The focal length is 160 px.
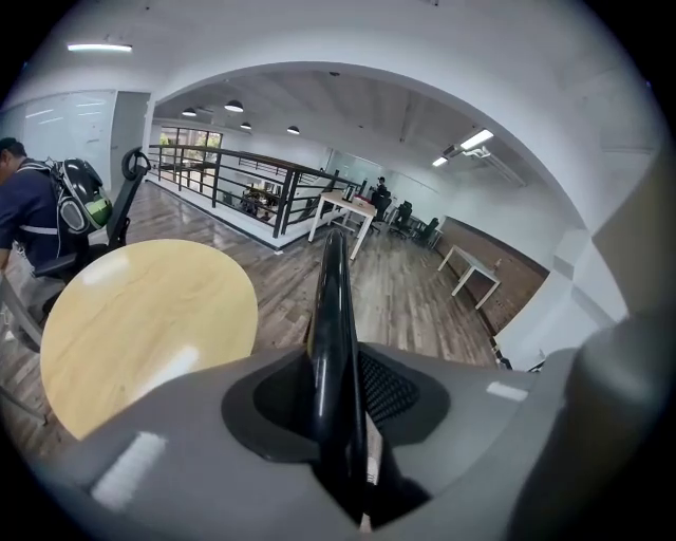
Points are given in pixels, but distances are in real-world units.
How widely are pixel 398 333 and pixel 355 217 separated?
3786mm

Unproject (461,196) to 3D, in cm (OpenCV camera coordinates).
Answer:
(472.5, -260.5, 463.0)

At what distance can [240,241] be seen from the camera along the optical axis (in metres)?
1.775

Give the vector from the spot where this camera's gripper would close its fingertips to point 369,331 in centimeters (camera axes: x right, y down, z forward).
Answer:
(31.8, 52.2, 122.8)

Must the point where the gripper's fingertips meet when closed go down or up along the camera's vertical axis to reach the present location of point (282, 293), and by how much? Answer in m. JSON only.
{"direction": "down", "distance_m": 0.182}

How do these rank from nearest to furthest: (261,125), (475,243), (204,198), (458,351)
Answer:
(458,351)
(204,198)
(475,243)
(261,125)

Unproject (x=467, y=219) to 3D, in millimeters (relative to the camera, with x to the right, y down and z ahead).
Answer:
(4133, -1458, 3914)

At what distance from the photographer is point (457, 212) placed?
456.2cm

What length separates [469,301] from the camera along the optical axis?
106.84 inches

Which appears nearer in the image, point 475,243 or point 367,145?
point 475,243

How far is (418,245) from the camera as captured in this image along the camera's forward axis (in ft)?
16.629

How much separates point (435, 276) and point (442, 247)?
2.461m

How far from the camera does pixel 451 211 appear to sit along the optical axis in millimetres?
4986

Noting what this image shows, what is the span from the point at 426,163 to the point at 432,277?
4519 mm

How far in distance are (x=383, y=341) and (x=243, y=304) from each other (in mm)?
1290

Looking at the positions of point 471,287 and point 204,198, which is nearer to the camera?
point 204,198

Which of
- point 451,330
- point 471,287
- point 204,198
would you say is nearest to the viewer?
point 451,330

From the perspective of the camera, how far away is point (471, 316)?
2234mm

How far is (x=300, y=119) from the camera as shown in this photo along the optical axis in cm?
457.6

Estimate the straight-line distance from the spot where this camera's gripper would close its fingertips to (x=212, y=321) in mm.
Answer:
313

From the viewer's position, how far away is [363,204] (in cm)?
244.6

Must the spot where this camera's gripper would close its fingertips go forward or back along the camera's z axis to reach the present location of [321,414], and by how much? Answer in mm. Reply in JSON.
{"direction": "back", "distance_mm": 41}

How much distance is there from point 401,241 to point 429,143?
360.6cm

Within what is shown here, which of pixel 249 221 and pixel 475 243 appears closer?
pixel 249 221

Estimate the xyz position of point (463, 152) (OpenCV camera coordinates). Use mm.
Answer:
(3001, -2626, 2563)

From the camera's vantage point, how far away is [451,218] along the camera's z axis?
490.4 centimetres

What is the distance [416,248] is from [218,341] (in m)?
5.209
